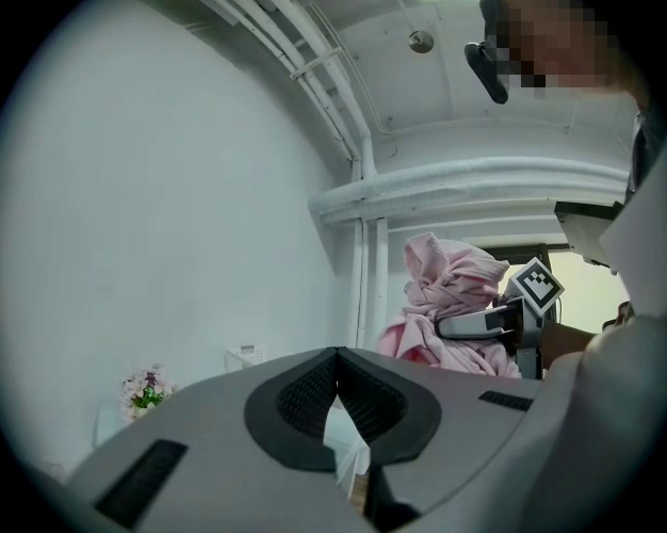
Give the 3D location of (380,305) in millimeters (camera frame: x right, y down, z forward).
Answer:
(370, 305, 1204)

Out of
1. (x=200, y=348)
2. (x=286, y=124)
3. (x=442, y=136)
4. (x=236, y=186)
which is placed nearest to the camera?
(x=200, y=348)

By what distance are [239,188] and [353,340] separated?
1.334 meters

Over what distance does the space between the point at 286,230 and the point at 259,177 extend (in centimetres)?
41.3

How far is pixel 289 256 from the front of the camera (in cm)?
116.2

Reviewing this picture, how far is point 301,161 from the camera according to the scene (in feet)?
4.322

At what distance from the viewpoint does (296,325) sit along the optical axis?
1.164 metres

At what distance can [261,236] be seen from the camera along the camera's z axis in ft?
3.110

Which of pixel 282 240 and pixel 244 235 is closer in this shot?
pixel 244 235

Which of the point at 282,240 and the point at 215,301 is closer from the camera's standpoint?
the point at 215,301

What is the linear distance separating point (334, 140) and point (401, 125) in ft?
3.008

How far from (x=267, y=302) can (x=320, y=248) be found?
766 millimetres

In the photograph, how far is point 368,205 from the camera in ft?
4.347

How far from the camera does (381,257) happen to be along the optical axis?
1.327 m

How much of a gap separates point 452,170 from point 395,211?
545 millimetres

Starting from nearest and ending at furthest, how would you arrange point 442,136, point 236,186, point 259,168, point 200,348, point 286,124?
point 200,348, point 236,186, point 259,168, point 286,124, point 442,136

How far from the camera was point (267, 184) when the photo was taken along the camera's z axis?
39.26 inches

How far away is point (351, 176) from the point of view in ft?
6.393

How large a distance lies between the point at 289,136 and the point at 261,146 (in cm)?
40.3

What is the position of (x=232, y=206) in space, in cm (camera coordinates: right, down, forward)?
(-55.3, -33.1, 77.3)

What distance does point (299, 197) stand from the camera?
1.306m

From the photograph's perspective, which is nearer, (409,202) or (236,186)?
(236,186)

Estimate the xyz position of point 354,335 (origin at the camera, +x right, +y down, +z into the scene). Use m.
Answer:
(0.167, 0.557, 1.230)
